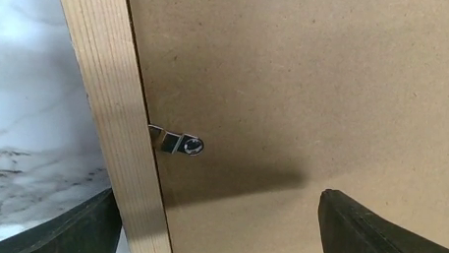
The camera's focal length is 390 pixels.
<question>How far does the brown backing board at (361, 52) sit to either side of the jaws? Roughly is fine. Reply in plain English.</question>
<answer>Laterally, the brown backing board at (361, 52) lies away from the gripper tips by 0.05m right.</answer>
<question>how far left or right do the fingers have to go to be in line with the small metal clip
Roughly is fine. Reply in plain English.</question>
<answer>The left/right gap between the gripper fingers and the small metal clip measures 0.02m left.</answer>
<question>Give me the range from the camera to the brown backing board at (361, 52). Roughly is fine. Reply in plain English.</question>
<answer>In camera coordinates, the brown backing board at (361, 52) has a depth of 0.14m.</answer>
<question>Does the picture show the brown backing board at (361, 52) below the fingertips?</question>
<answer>No.</answer>
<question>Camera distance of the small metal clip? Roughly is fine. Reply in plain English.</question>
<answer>Relative to the camera, the small metal clip sits at a depth of 0.14m.</answer>
